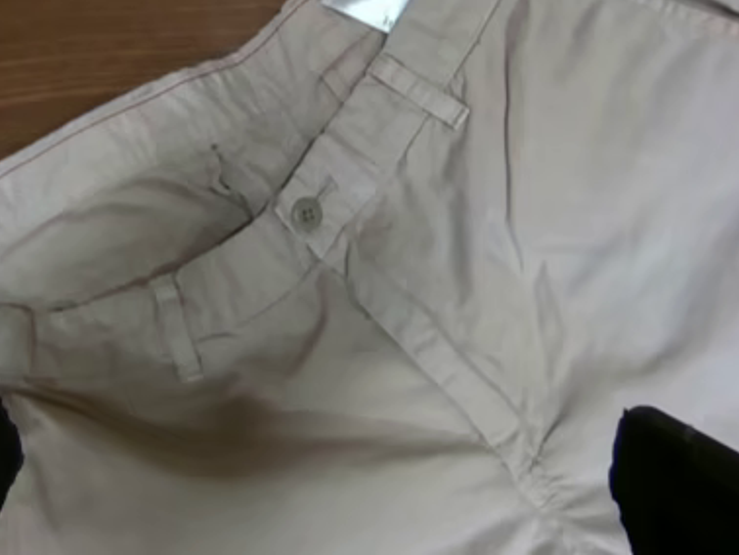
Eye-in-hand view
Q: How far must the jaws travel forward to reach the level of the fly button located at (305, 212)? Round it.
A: The fly button located at (305, 212): 0.23 meters.
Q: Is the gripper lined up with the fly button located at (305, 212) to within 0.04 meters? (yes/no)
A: No
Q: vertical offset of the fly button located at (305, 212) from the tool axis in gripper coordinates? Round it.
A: You'd move 0.08 meters down.
